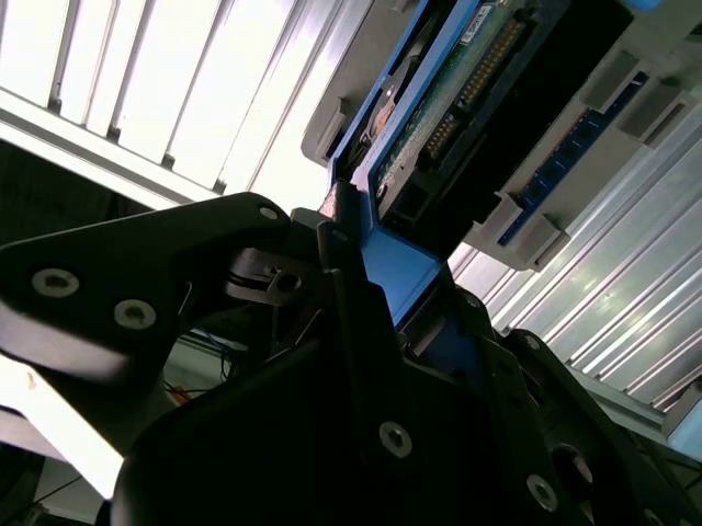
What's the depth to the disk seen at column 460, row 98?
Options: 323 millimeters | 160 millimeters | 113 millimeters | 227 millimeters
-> 113 millimeters
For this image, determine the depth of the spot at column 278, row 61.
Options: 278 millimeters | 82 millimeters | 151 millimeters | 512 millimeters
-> 278 millimeters
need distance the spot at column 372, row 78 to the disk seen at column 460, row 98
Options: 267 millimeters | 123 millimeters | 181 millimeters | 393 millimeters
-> 181 millimeters
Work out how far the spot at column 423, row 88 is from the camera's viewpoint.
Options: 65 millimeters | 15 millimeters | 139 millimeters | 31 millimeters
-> 139 millimeters
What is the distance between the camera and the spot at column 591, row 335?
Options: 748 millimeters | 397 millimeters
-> 397 millimeters
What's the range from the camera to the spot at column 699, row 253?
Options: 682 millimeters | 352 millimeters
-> 352 millimeters
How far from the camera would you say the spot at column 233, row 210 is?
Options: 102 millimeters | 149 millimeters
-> 102 millimeters
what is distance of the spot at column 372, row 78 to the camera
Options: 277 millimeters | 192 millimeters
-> 277 millimeters
